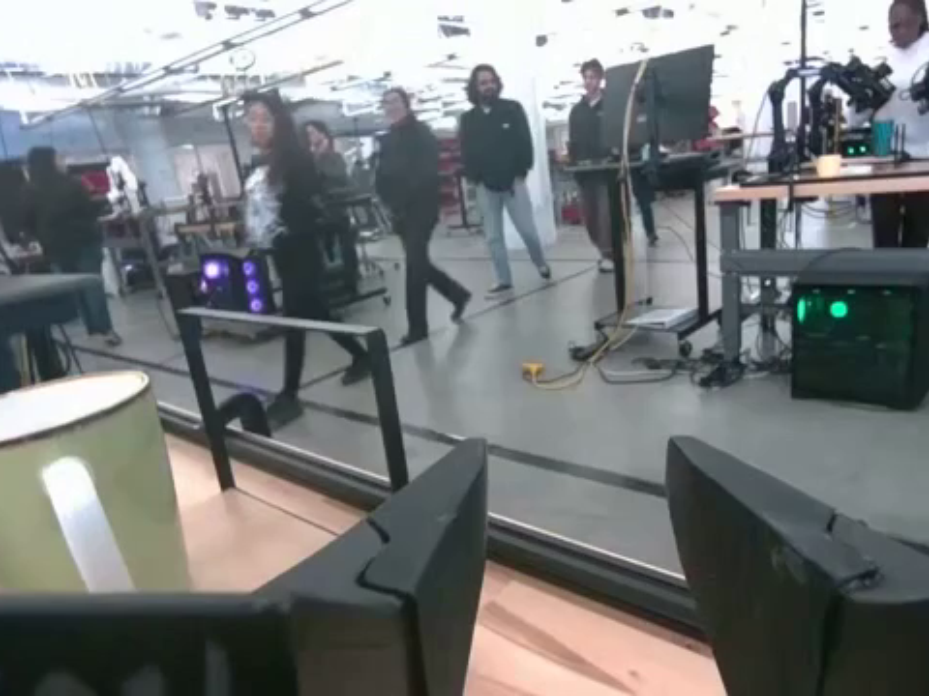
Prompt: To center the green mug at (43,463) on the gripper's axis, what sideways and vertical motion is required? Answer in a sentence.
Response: It's 21.5 centimetres left and 8.4 centimetres down in the gripper's frame.

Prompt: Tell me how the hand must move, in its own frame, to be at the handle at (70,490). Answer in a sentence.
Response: It's 19.6 centimetres left, 8.9 centimetres down and 12.5 centimetres forward in the gripper's frame.

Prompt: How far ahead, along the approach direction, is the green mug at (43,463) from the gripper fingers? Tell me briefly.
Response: Around 13.7 centimetres forward.

